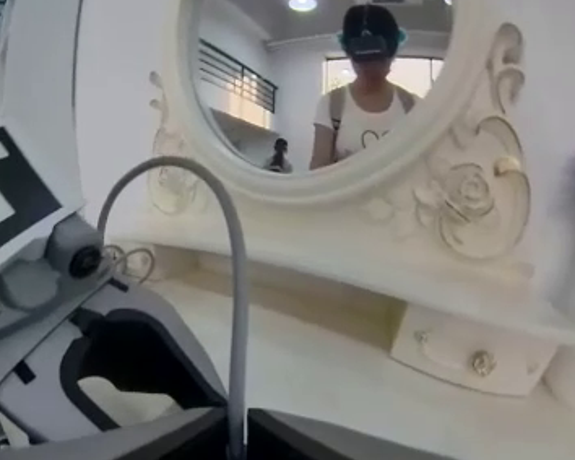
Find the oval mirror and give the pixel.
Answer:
(343, 33)

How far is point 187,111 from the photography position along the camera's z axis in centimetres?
43.8

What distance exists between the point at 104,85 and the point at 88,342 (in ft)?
2.73

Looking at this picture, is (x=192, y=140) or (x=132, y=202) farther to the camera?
(x=132, y=202)

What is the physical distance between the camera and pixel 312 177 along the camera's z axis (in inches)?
14.57

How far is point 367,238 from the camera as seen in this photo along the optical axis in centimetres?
35.3

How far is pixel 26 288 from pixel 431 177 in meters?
0.39

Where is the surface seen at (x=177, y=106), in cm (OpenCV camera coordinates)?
(-20.1, -24.9, 43.9)

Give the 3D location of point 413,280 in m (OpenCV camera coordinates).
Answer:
(0.140, 0.050, 0.260)

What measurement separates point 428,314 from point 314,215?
0.692ft

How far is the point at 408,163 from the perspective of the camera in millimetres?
313

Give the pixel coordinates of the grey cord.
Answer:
(239, 306)

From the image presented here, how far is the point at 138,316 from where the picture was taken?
118 millimetres

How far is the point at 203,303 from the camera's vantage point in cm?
35.0

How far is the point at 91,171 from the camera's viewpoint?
69.2 centimetres

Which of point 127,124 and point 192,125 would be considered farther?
point 127,124

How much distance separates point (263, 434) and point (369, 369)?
193 millimetres

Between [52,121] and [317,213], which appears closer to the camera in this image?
[317,213]

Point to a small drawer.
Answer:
[475,348]

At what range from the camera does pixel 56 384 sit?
0.06 meters
